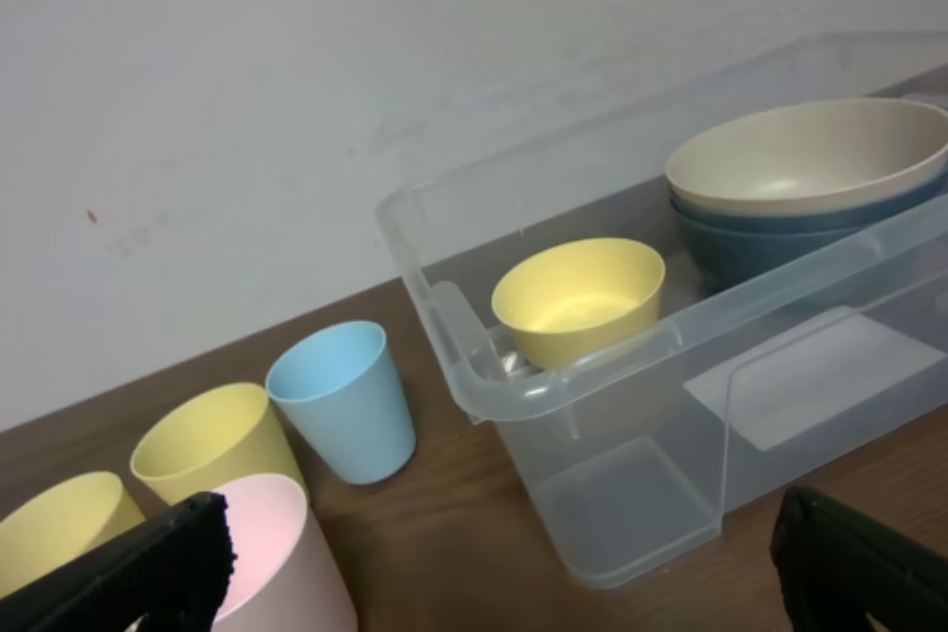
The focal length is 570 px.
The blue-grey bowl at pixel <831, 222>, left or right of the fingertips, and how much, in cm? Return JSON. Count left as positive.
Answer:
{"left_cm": -18.8}
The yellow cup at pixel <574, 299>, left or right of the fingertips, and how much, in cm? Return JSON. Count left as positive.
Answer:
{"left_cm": -6.5}
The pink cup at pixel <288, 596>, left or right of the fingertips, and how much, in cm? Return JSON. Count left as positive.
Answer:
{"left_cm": 7.7}
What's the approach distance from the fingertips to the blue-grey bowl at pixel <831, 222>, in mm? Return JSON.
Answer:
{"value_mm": 233}
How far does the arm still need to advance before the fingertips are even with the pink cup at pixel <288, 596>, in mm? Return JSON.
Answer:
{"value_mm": 78}
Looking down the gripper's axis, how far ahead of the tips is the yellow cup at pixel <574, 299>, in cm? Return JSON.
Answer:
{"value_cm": 33.6}
